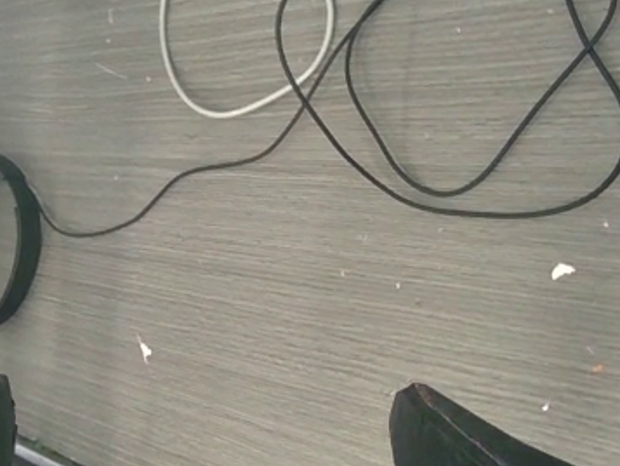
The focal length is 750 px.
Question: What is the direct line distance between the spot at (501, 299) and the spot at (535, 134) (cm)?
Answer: About 7.9 cm.

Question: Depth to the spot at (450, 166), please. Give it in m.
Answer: About 0.394 m.

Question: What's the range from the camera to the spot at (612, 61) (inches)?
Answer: About 14.0 in.

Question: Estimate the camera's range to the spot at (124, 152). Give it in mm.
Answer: About 534 mm.

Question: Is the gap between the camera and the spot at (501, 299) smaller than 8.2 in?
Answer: No.

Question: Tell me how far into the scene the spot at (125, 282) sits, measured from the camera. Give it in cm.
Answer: About 52.6 cm.

